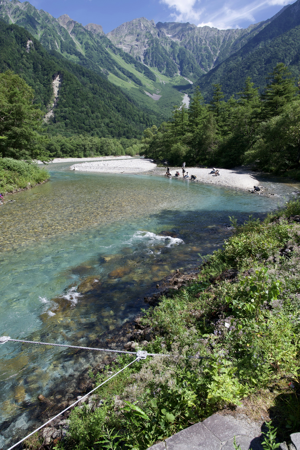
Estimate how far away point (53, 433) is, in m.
3.074
